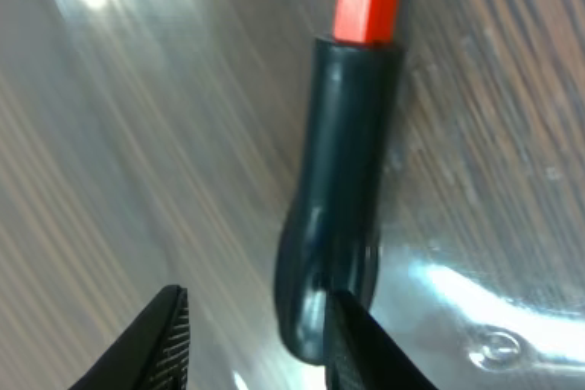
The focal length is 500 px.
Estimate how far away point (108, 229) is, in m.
0.158
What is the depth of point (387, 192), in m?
0.121
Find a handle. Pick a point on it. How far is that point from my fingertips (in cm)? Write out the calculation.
Where the fingertips would meet: at (256, 310), depth ~ 9.5 cm
Handle: at (328, 242), depth ~ 10.8 cm
Ahead = object depth - fingertip depth = 10.8 - 9.5 = 1.3 cm
Right of the fingertips ~ 1.6 cm
Down from the fingertips ~ -1.0 cm
Distance = sqrt(ahead**2 + right**2 + down**2) = sqrt(1.3**2 + 1.6**2 + (-1.0)**2) = 2.3 cm
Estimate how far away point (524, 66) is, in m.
0.100
